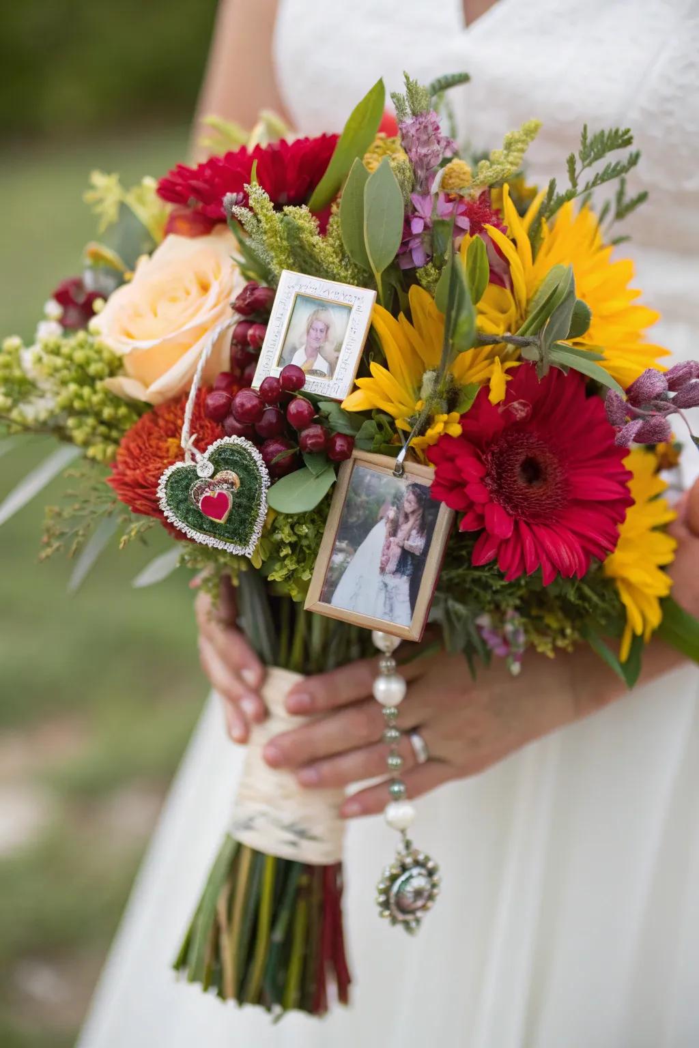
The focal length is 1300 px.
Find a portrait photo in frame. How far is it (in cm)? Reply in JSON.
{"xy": [381, 548], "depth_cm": 59.2}
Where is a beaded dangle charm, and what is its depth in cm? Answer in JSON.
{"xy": [409, 862], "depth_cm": 71.1}
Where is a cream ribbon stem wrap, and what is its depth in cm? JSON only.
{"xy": [281, 792], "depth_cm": 73.7}
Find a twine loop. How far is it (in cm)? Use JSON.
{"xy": [194, 390], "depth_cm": 59.9}
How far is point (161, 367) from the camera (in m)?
0.632
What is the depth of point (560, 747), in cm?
81.7
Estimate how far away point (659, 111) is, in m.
0.726
